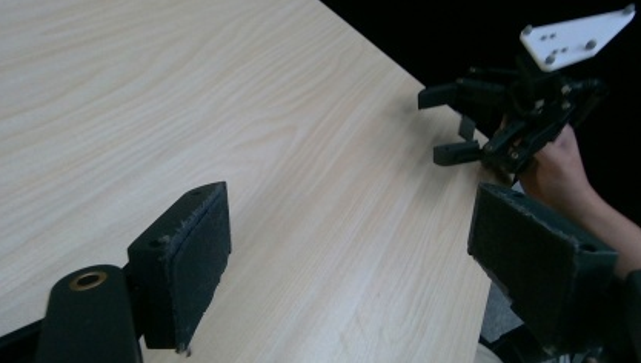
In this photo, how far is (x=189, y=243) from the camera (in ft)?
0.236

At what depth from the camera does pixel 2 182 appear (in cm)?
19.5

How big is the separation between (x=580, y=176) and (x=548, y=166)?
3.6 cm

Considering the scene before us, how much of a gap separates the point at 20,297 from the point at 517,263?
226mm

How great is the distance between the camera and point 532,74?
0.964 ft

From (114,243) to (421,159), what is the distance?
295mm

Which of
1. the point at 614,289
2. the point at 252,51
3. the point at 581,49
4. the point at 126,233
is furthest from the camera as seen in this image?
the point at 252,51

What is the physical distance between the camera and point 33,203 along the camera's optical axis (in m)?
0.195

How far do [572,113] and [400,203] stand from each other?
171 mm

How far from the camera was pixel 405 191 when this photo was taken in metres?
0.330

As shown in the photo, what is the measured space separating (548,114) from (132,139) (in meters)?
0.345

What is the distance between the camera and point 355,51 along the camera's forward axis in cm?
42.3

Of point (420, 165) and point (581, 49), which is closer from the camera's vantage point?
point (581, 49)

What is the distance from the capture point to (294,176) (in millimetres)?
284

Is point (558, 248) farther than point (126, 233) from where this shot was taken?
No

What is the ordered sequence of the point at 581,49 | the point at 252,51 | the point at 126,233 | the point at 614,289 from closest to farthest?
the point at 614,289 → the point at 126,233 → the point at 581,49 → the point at 252,51

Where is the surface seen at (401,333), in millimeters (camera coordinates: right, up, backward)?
(61, -114, -250)

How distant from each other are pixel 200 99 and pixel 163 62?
4.8 cm

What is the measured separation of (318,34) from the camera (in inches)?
16.13

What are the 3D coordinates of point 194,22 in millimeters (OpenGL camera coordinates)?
(-126, 158, -331)

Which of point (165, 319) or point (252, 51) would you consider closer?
point (165, 319)

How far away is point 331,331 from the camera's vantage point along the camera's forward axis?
229 mm

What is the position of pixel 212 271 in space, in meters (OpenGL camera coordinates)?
(-0.027, -0.023, -0.085)
